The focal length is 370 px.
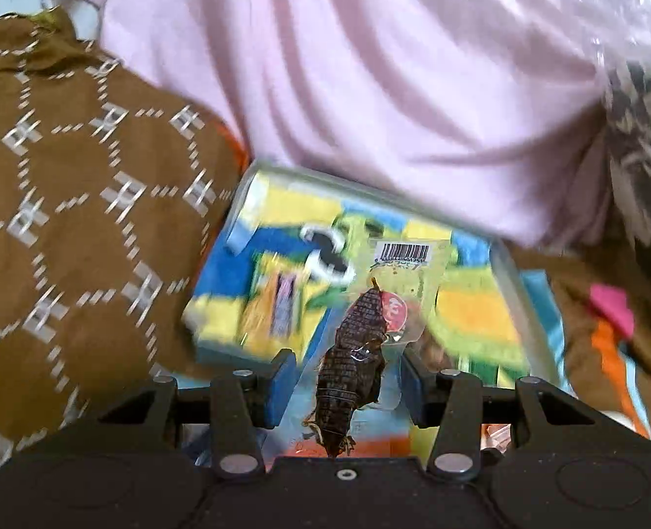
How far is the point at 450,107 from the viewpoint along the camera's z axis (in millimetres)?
425

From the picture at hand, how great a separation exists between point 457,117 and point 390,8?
16.8cm

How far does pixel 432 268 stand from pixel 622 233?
1.412 ft

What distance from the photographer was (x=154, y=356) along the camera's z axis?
0.763ft

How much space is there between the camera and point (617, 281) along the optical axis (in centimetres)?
45.3

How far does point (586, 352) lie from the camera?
0.352m

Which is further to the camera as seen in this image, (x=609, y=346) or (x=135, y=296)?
(x=609, y=346)

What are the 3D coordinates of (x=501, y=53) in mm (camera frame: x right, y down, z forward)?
(244, -302, 413)

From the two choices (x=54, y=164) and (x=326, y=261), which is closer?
(x=54, y=164)

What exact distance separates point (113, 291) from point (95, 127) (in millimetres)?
133

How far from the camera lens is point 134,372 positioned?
21.5cm

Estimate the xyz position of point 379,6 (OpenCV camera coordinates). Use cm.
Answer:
(6.1, -31.5, 36.3)

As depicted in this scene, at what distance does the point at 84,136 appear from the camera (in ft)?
0.736

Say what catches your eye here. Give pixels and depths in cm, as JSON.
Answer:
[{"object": "dried snack", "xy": [350, 368], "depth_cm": 14.3}, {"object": "cushion", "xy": [49, 226], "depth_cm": 19.7}]

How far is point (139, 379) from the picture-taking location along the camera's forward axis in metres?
0.219

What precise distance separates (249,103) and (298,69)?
0.224ft

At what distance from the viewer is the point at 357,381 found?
0.455 ft

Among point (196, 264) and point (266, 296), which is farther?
point (266, 296)
